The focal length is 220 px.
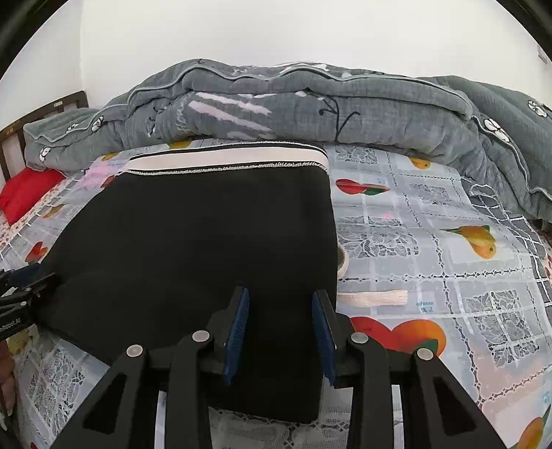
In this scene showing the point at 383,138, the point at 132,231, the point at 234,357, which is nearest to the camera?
the point at 234,357

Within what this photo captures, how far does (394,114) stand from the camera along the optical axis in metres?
0.306

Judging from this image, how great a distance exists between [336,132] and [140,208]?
0.319 meters

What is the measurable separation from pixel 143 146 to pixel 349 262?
55.4 cm

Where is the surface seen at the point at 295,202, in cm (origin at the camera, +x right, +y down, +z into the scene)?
(1.5, -1.7, 17.1)

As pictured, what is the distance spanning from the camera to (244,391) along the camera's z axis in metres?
0.087

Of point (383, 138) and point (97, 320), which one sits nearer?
point (97, 320)

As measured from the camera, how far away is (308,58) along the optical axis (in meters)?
0.511

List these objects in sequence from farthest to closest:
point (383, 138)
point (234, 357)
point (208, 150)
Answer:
point (383, 138) > point (208, 150) > point (234, 357)

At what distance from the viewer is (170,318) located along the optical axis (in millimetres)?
118

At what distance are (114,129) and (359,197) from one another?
662 millimetres

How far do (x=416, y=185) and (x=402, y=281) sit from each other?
0.733ft

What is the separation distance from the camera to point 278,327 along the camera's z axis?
0.355 feet

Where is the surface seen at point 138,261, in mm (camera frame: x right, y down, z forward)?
(-107, 27, 148)

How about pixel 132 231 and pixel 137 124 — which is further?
pixel 137 124

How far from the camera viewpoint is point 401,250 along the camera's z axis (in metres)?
0.186

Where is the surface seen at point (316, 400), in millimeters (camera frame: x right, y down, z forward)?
(19, 85, 83)

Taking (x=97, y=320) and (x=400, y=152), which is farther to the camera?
(x=400, y=152)

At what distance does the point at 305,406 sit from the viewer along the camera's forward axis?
81mm

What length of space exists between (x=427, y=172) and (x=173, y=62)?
2.740 ft

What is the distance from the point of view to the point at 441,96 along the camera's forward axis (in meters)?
0.260

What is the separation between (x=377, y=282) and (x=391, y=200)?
148mm

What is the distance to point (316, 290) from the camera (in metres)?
0.112
